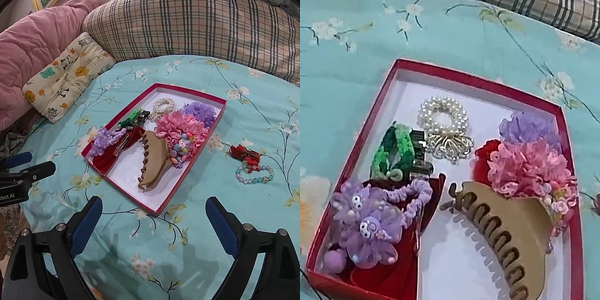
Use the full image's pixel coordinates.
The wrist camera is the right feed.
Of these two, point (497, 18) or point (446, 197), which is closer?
point (446, 197)

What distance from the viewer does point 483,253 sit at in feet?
0.883

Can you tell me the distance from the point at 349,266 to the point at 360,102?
0.199 metres

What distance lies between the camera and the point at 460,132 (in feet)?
1.164

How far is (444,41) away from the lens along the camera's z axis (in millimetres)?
459

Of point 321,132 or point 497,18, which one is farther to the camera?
point 497,18

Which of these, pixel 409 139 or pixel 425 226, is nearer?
pixel 425 226

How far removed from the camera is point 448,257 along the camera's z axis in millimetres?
259

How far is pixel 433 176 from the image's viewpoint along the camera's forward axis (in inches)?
12.35

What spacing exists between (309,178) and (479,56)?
0.958 feet

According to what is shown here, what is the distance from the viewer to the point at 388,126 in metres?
0.346

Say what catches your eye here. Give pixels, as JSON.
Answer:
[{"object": "purple doll hair ties", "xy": [364, 228]}, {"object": "green clip", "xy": [392, 146]}]

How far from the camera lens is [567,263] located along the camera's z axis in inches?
10.88

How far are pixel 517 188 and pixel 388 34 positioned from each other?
11.06 inches

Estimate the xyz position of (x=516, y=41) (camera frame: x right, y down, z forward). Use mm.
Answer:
(110, -165, 496)

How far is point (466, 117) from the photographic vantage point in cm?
36.9

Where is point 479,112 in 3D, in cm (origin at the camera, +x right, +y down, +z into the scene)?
(3.5, -4.5, 40.0)

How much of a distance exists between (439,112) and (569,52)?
294mm
